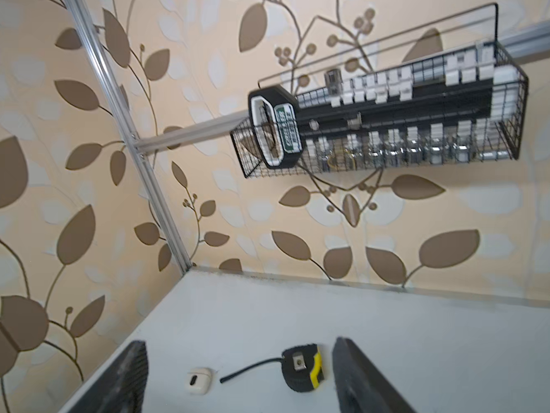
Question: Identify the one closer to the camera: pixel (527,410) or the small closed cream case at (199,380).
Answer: pixel (527,410)

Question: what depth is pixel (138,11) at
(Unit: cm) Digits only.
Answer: 62.8

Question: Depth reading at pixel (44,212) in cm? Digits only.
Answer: 60.7

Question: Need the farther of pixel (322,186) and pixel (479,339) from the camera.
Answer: pixel (322,186)

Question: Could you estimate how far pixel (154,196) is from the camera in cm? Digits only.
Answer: 87.0

